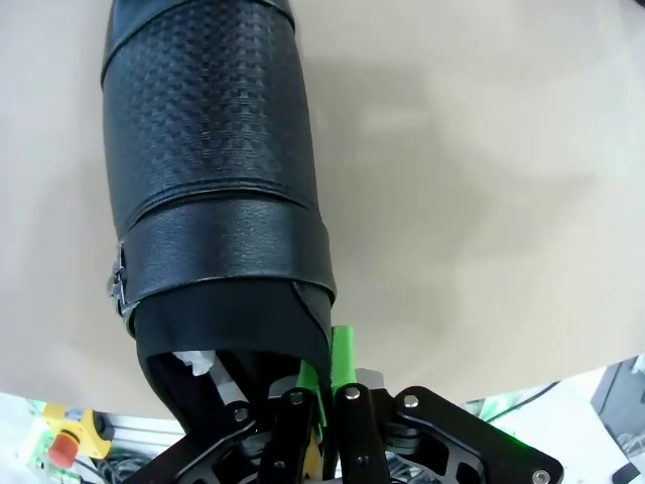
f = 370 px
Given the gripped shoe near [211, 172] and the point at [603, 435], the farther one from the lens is the point at [603, 435].
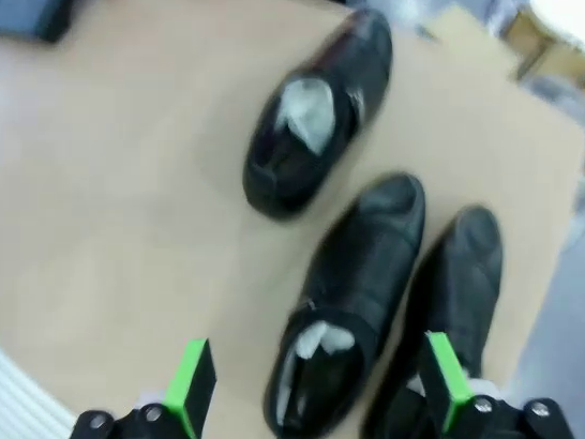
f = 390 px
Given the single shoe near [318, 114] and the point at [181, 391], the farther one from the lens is the single shoe near [318, 114].
